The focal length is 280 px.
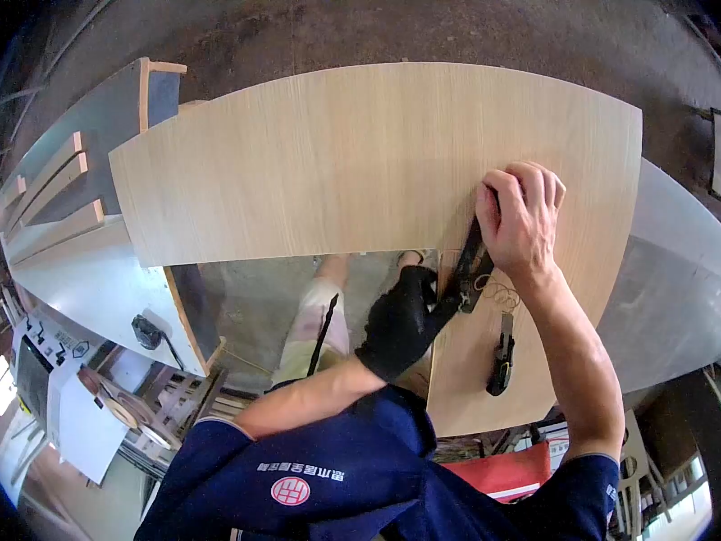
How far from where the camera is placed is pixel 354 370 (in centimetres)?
31.9

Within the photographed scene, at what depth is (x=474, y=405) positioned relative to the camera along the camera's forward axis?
1.573 ft

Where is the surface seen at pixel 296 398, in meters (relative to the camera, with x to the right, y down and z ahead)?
(-0.080, 0.160, 0.315)

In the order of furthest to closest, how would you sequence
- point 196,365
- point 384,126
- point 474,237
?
point 196,365, point 474,237, point 384,126

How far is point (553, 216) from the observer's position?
244 mm

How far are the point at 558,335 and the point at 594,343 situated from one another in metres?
0.052

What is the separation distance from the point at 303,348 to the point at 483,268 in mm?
409

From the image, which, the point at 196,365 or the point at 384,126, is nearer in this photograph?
the point at 384,126

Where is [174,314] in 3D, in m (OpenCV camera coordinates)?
(-0.361, 0.085, 0.446)

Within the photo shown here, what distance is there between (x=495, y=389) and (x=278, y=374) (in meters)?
0.427

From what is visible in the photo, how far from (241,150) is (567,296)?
0.412 metres

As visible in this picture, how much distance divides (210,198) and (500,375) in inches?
20.47

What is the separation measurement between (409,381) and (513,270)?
371mm

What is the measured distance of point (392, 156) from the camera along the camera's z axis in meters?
0.274

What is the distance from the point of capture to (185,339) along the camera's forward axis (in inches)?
18.80

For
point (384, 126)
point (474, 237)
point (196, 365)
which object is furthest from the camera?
point (196, 365)

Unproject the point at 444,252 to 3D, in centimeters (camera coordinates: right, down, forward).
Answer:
(10.1, -2.2, 32.3)

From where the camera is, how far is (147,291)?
16.72 inches

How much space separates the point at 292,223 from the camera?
1.057ft

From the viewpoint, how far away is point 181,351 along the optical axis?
1.639 feet

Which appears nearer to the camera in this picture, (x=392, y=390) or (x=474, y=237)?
(x=474, y=237)

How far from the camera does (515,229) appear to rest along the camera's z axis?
24.5cm
